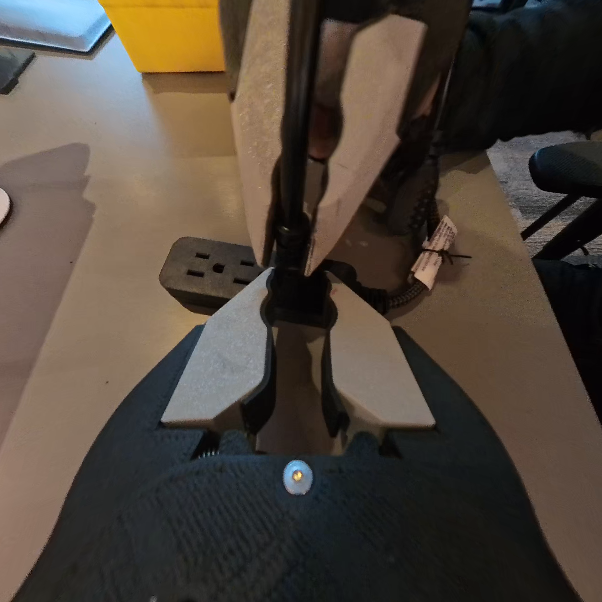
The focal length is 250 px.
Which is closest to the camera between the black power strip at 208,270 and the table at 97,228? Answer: The black power strip
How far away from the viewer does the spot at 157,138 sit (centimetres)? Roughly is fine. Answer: 23 centimetres
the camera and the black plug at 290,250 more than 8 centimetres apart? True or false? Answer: True
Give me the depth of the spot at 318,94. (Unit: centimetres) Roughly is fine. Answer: 12 centimetres
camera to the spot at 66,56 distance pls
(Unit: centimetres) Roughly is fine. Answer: 28 centimetres
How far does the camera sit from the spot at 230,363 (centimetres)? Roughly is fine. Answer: 8 centimetres
